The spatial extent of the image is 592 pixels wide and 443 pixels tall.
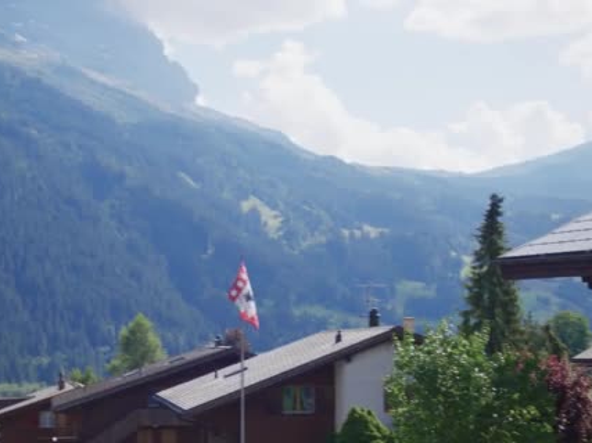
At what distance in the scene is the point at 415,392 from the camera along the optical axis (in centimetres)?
1936

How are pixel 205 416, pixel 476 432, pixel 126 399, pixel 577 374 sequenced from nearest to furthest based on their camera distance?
1. pixel 476 432
2. pixel 577 374
3. pixel 205 416
4. pixel 126 399

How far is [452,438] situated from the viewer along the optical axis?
18375 millimetres

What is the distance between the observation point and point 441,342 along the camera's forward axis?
794 inches

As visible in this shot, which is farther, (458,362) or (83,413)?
(83,413)

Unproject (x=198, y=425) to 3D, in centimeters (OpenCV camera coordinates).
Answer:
(-331, 697, 4186)

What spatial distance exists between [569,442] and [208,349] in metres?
36.9

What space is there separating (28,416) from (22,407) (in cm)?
81

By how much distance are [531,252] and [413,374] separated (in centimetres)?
687

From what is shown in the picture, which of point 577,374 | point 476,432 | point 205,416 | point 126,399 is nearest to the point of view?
point 476,432

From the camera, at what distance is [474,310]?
66.9 metres

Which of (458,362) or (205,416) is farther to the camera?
(205,416)

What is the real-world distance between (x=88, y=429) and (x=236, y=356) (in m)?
7.59

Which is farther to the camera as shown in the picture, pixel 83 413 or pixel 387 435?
pixel 83 413

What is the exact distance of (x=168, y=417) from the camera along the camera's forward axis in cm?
4466

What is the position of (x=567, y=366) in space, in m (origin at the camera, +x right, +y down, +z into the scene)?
(5.92, 3.16, 26.99)

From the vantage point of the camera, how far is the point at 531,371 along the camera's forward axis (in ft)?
64.6

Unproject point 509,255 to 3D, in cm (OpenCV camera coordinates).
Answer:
(226, 36, 1313)

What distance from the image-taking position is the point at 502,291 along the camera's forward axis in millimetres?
66863

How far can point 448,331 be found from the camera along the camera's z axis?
2120cm

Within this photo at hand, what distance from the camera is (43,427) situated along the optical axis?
62.9 m

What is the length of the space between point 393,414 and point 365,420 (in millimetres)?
13296

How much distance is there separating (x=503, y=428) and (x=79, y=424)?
124 feet
